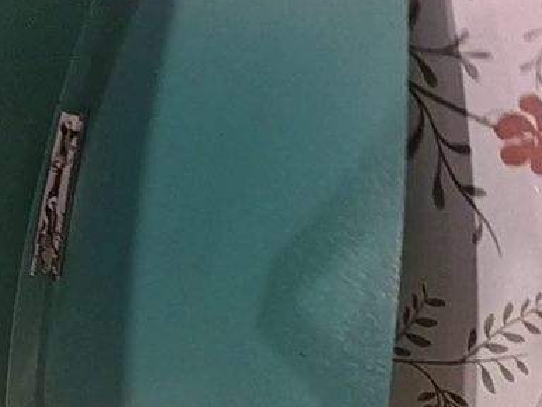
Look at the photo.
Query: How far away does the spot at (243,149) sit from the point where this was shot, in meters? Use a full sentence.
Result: From the lens, the spot at (243,149) is about 0.148 m away.
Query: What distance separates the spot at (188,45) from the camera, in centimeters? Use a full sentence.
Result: In this image, the depth of the spot at (188,45) is roughly 18.3 cm.
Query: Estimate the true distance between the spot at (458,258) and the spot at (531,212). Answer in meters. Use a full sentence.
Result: The spot at (531,212) lies at a distance from the spot at (458,258) of about 0.023 m.
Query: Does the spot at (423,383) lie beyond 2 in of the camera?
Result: Yes
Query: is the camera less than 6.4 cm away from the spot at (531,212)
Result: No
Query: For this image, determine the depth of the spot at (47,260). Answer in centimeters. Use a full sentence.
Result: Looking through the camera, the spot at (47,260) is about 24.6 cm away.
